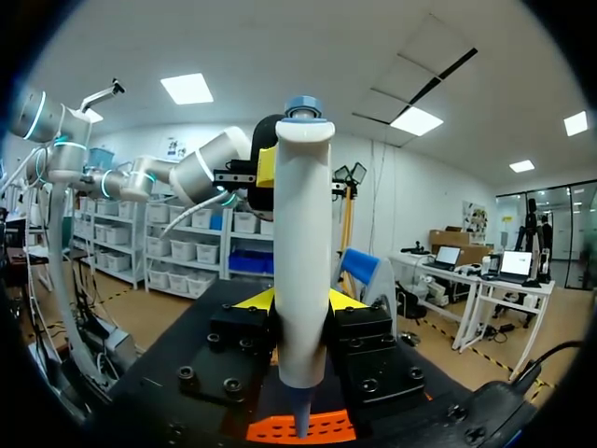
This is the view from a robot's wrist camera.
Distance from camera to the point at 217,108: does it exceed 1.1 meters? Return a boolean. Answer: true
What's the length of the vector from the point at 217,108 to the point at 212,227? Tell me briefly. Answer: Estimated: 1.70 meters.
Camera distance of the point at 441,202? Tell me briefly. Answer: Around 3.16 meters.
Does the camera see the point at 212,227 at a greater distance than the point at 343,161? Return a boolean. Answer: false
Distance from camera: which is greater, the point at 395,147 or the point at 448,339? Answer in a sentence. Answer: The point at 395,147 is the more distant one.
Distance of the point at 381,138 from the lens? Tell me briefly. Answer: Somewhere near 2.91 meters.
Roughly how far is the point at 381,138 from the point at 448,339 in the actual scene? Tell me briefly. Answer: approx 3.04 meters
